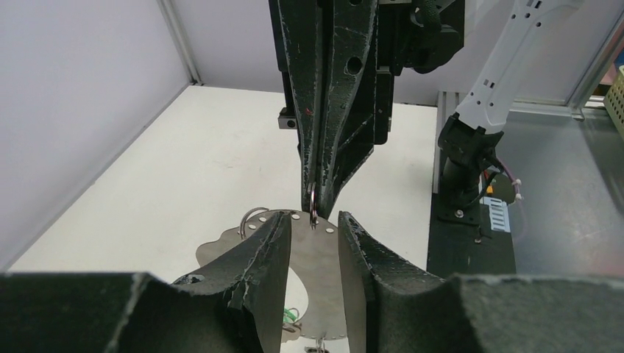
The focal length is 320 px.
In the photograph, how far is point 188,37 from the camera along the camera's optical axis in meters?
0.850

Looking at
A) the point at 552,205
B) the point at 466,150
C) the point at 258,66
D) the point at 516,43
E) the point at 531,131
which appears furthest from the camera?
the point at 258,66

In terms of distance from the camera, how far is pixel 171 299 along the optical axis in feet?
0.121

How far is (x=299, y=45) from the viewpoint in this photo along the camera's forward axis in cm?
16.7

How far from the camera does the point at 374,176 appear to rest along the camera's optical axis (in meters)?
0.636

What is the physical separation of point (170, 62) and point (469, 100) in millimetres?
753

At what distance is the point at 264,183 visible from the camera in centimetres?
64.7

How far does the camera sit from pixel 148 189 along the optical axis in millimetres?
665

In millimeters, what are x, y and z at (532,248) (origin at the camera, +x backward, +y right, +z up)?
(-501, 342, -112)

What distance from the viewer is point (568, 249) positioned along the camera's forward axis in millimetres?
495

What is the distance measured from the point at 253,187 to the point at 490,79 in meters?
0.449

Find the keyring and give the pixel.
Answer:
(290,315)

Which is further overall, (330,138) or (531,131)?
(531,131)

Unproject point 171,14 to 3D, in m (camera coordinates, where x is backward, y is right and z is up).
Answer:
(-0.800, -0.368, 0.415)

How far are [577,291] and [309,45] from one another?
159 mm

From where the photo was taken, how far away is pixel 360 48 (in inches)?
6.39

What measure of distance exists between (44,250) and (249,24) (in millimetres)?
647

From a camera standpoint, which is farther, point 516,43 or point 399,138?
point 399,138
